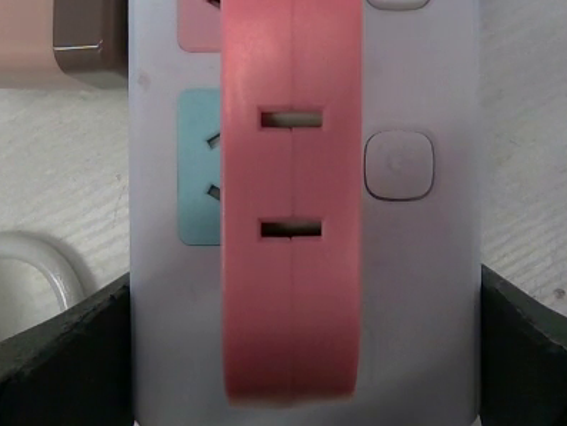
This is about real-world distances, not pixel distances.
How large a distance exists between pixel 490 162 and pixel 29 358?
10.9cm

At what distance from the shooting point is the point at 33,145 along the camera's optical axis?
151 mm

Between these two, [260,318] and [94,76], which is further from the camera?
[94,76]

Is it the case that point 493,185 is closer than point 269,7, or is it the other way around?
point 269,7

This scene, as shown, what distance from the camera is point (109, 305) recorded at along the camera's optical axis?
0.394 ft

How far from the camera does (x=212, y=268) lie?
0.374 feet

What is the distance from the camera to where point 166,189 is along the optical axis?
0.114 m

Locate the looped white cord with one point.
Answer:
(14, 246)

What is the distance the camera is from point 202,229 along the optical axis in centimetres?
11.3

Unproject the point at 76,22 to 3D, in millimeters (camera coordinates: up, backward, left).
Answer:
(41, -121, 44)

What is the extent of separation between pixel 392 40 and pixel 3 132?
104mm

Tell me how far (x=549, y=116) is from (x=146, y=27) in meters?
0.099

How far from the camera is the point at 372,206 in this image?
11.2 centimetres

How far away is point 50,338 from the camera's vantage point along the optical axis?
4.03 inches

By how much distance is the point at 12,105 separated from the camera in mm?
150

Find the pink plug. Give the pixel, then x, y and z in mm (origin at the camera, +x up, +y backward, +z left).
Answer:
[293, 163], at (8, -87, -2)

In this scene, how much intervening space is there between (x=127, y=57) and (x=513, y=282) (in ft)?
0.356

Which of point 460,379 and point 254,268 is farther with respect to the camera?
point 460,379

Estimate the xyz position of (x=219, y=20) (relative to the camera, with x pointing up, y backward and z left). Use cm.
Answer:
(3.9, -11.2, 1.3)
